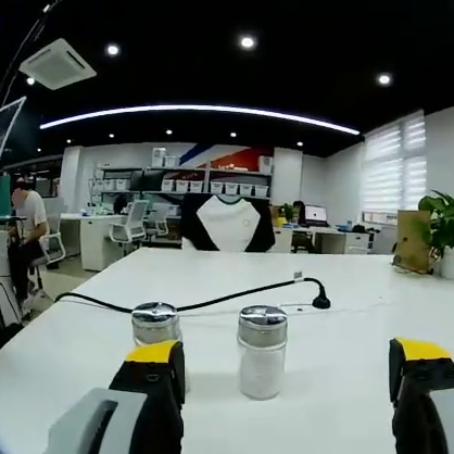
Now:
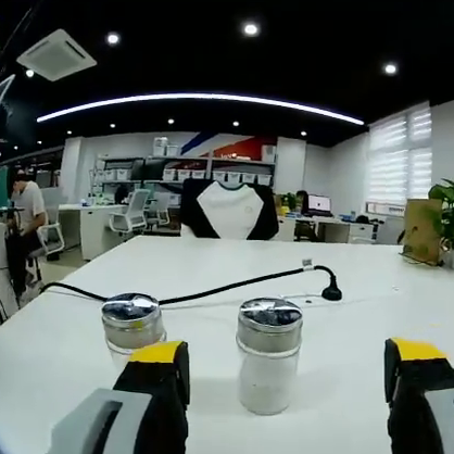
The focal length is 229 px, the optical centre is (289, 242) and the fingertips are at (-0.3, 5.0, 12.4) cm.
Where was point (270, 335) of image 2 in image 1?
[264, 332]
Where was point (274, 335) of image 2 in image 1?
[266, 332]
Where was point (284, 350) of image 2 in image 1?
[274, 344]
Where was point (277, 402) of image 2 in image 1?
[269, 389]
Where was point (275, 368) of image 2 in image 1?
[267, 359]
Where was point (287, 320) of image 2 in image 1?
[275, 321]
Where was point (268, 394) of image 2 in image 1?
[262, 382]
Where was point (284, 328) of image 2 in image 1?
[273, 327]
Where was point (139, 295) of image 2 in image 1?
[161, 304]
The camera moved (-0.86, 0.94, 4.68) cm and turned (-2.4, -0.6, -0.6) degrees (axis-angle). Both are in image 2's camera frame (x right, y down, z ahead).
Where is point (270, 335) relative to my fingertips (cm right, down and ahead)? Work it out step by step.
Match in image 1: (264, 332)
Lens distortion: too large to triangulate
Depth ≈ 13.2 cm
Right of the camera ≈ -1.1 cm
Down from the camera ≈ 5.7 cm
Offset = (right, down, depth) − fingertips = (-1.1, 5.7, 13.2) − (-0.3, 5.0, 12.4) = (-0.8, 0.7, 0.8) cm
Between the fingers? maybe
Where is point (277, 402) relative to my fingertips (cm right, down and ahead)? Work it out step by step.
Match in image 1: (269, 389)
Lens distortion: too large to triangulate
Depth ≈ 14.2 cm
Right of the camera ≈ -0.9 cm
Down from the camera ≈ 12.1 cm
Offset = (right, down, depth) − fingertips = (-0.9, 12.1, 14.2) − (-0.3, 5.0, 12.4) = (-0.6, 7.1, 1.8) cm
Between the fingers? no
